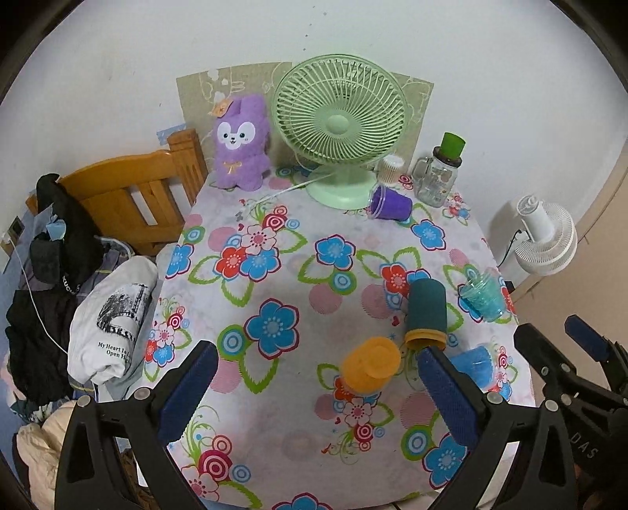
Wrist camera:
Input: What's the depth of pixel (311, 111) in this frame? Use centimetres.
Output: Pixel (311, 111) has a depth from the camera of 30.4 cm.
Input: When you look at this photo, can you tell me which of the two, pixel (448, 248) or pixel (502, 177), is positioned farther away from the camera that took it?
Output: Measured from the camera, the farther of pixel (448, 248) and pixel (502, 177) is pixel (502, 177).
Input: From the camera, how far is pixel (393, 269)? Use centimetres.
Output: The distance between the lens and pixel (393, 269) is 43.1 cm.
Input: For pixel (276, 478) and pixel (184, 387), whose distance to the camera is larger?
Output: Checking pixel (276, 478) against pixel (184, 387), the farther from the camera turns out to be pixel (276, 478).
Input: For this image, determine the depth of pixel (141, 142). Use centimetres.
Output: Pixel (141, 142) appears at a camera distance of 46.3 cm.
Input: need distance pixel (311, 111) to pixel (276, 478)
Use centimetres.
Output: As the crow flies, pixel (311, 111) to pixel (276, 478) is 52.9 cm.
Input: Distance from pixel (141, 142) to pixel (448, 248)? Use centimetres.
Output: The real-world distance between pixel (448, 248) and pixel (141, 142) is approximately 83.1 cm.
